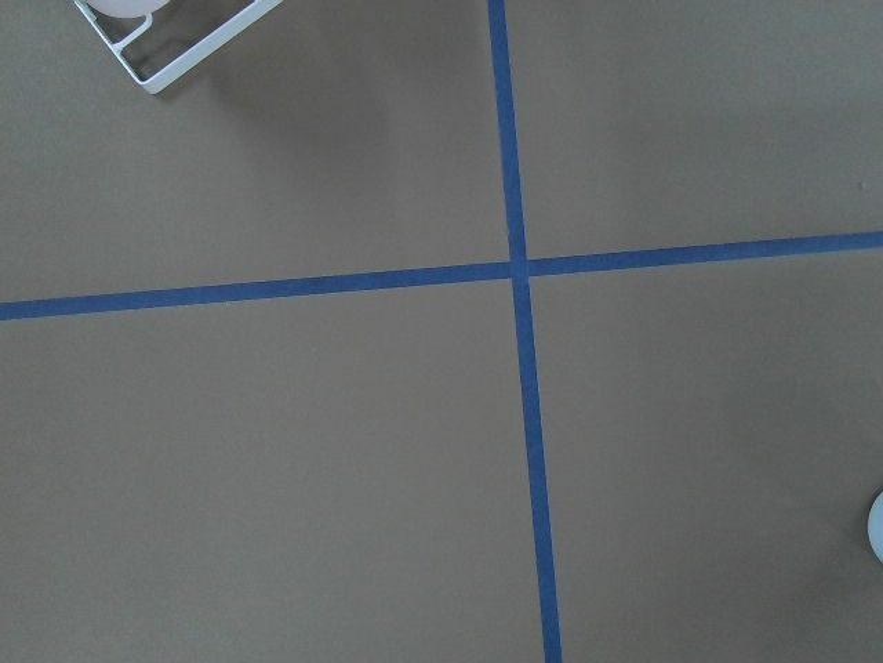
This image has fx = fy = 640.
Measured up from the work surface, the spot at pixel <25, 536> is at 0 mm.
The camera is 374 mm above the work surface.
